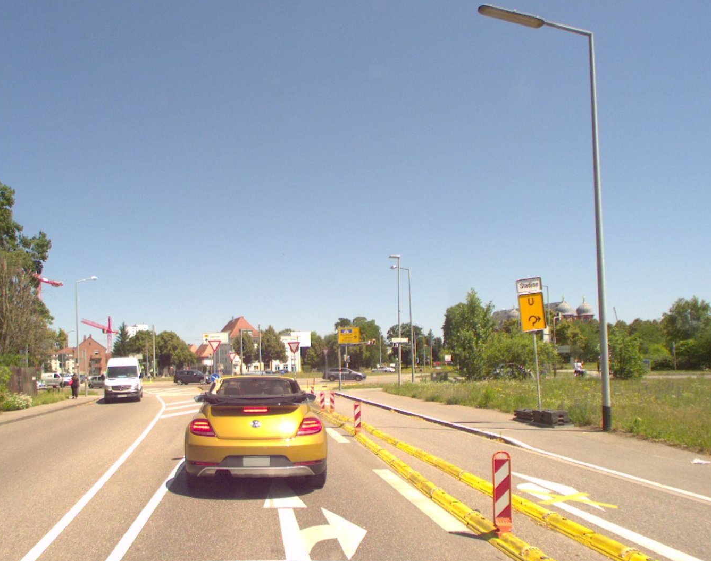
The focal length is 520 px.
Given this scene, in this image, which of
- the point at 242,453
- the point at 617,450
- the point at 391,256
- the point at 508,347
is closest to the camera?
the point at 242,453

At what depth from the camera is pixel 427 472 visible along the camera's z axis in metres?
7.50

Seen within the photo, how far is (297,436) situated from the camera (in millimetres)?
5805

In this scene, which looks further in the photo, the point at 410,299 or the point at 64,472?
the point at 410,299

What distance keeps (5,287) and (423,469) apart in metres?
26.6

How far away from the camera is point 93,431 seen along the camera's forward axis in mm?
12394

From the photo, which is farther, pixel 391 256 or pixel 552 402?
pixel 391 256

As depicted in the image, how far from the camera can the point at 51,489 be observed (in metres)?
5.81

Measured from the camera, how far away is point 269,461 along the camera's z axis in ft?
18.6

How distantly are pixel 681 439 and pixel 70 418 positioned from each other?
17352mm

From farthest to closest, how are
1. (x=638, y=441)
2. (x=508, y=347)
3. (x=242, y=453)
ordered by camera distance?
(x=508, y=347)
(x=638, y=441)
(x=242, y=453)

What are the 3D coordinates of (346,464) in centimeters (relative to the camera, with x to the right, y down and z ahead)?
(-16, 284, 788)

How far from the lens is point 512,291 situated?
1574 centimetres

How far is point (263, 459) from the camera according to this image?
5.68 m

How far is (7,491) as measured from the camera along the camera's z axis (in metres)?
5.83

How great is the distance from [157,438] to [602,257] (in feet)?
33.9

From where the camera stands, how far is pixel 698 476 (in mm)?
7584

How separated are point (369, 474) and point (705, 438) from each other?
240 inches

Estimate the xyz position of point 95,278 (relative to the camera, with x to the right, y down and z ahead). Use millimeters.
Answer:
(-23392, -481, 43442)

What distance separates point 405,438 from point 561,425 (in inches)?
147

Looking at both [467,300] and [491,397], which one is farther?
[467,300]

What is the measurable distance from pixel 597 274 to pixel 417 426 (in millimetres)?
5254

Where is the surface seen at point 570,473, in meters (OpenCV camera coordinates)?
(2.93, 2.70, 7.62)
